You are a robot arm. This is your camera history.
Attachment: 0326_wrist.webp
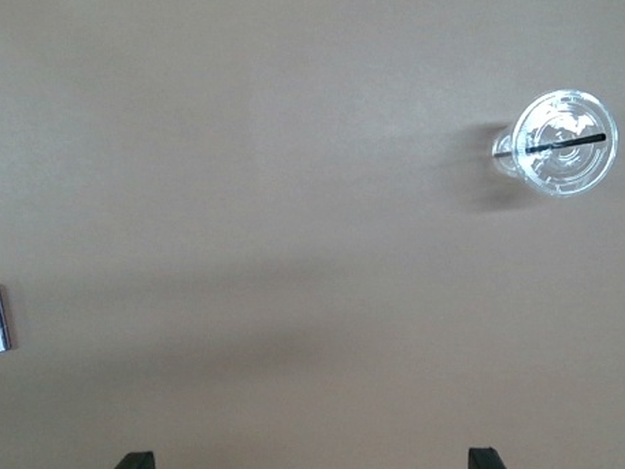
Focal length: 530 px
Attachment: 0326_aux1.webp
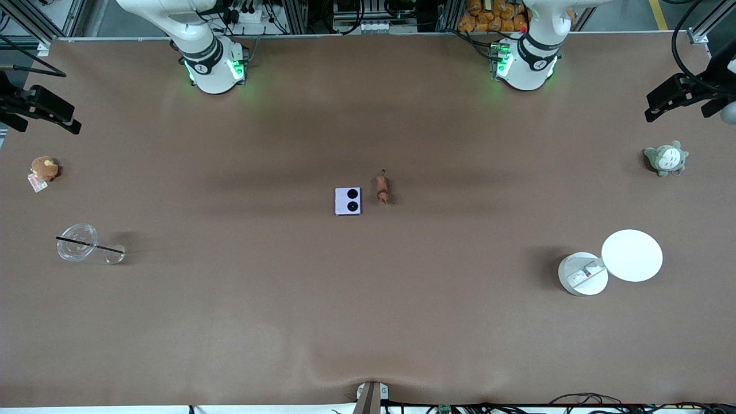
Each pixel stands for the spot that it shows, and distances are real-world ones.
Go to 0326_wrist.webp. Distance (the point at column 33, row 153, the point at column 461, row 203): 51.5 centimeters.
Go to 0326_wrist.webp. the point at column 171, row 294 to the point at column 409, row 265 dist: 29.5 centimeters.
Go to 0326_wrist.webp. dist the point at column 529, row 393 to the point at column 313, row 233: 33.9 centimeters.
